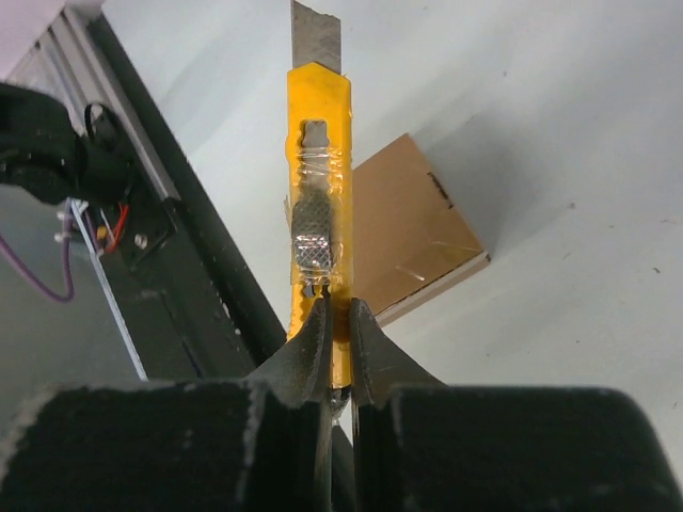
**Question:** Measured from the camera, is the spot at <64, 244> farther than the knife at <318, 203>? Answer yes or no.
**Answer:** yes

**Question:** What is the depth value of the spot at <535, 41>, in cm? No need to be exact.
**Answer:** ~33 centimeters

**Question:** At what distance from the camera does the spot at <432, 352> appear, in cm? No need to be exact.
**Answer:** ~33 centimeters

**Question:** Tell me if the spot at <311, 292> is farther away than the spot at <441, 72>. Answer yes or no.
**Answer:** no

**Question:** Tell me the distance from the viewpoint to the spot at <574, 138>. Give it in cm. No need to be exact.
**Answer:** ~31 centimeters

**Question:** Tell me the distance between the camera and the spot at <653, 390>. Give it in cm. No need to be exact.
**Answer:** ~27 centimeters

